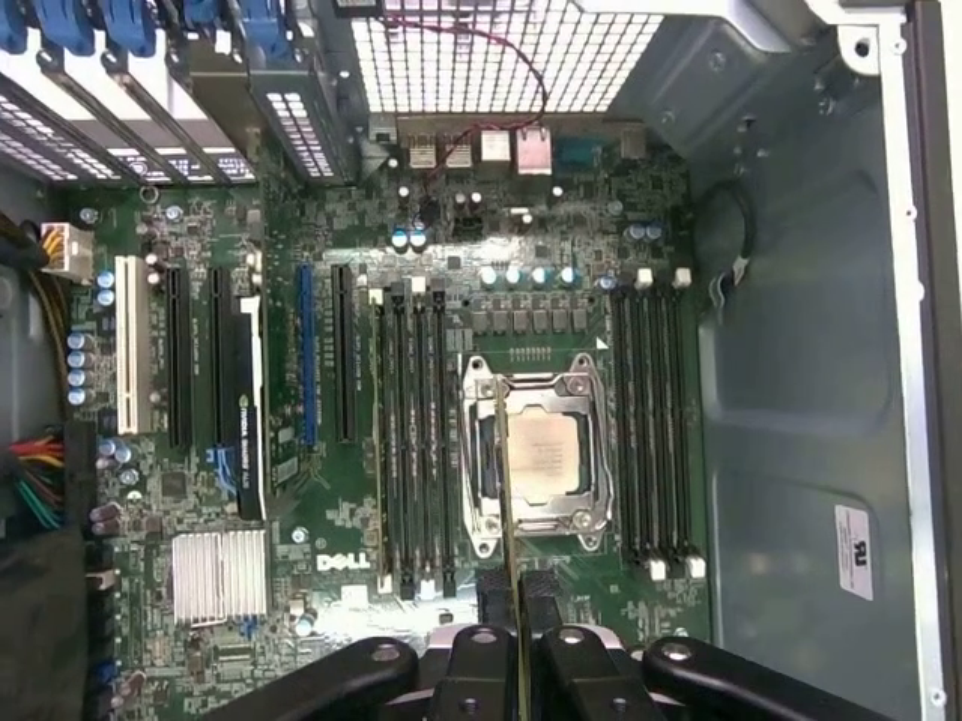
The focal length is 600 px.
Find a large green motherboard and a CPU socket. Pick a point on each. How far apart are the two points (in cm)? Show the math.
Large green motherboard: at (382, 344), depth ≈ 30.3 cm
CPU socket: at (559, 469), depth ≈ 30.3 cm
Offset across the image ≈ 11.0 cm
Depth offset = 30.3 - 30.3 = 0.0 cm
Distance = √(offset across the image² + depth offset²) = √(11.0² + 0.0²) = 11.0 cm
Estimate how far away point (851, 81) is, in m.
0.19
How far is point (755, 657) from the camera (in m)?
0.28
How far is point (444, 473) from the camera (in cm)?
30.3
